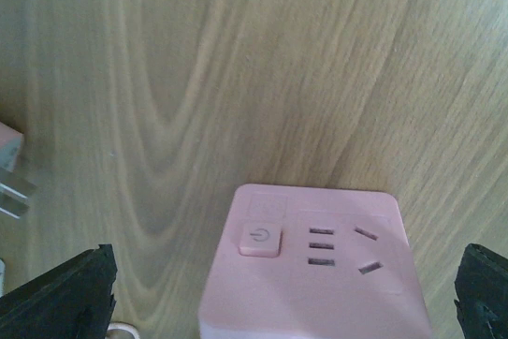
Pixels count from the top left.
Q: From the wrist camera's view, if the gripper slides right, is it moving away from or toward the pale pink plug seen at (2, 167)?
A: Away from.
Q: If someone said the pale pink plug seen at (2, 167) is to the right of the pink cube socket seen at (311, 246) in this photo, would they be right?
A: No.
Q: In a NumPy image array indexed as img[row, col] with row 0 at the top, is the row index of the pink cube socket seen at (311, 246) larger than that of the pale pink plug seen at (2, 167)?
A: Yes.
